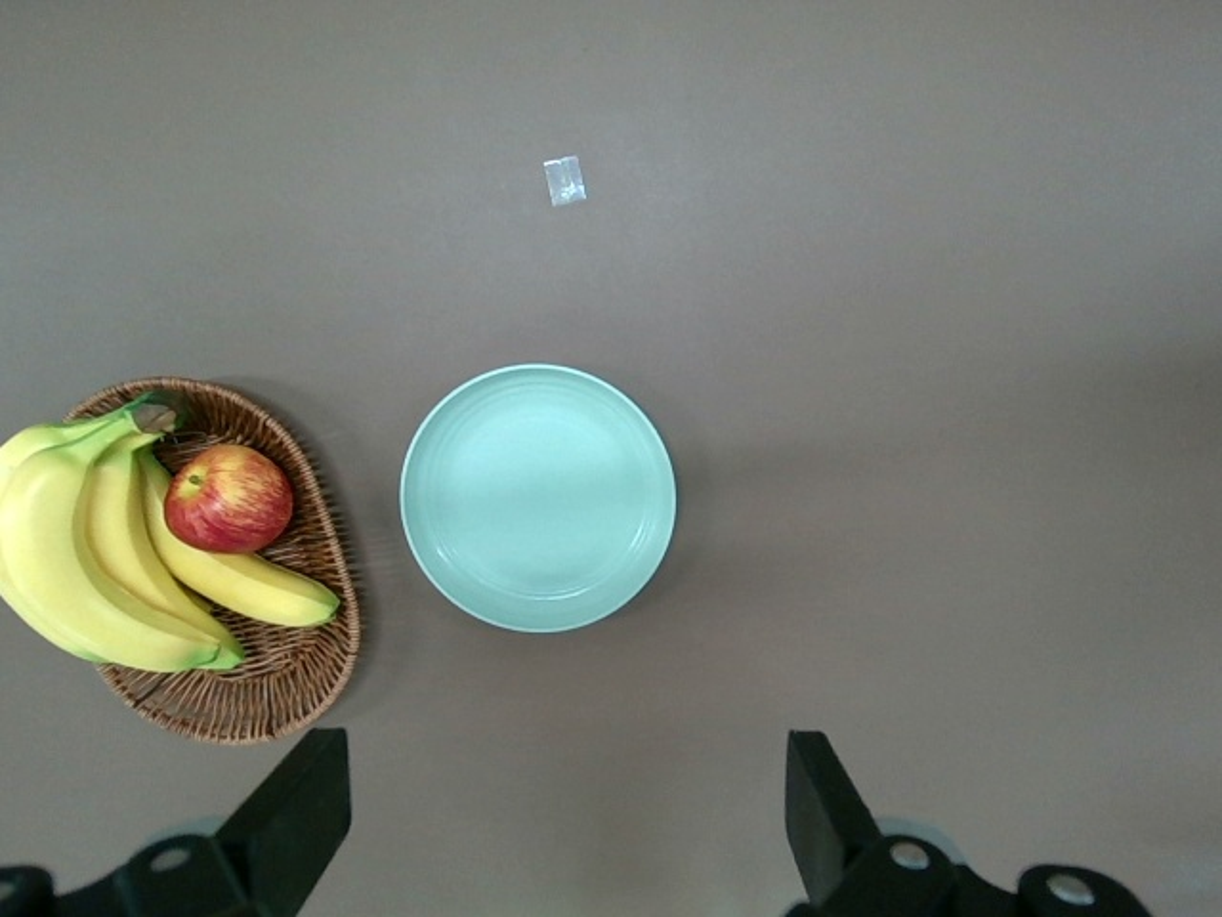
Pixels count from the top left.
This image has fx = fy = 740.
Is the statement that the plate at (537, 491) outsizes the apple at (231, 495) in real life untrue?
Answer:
No.
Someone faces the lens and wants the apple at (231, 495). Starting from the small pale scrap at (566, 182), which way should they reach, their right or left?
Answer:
Right.
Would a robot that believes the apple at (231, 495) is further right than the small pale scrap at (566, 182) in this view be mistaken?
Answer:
Yes.
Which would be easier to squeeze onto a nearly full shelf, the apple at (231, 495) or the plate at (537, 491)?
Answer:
The apple.
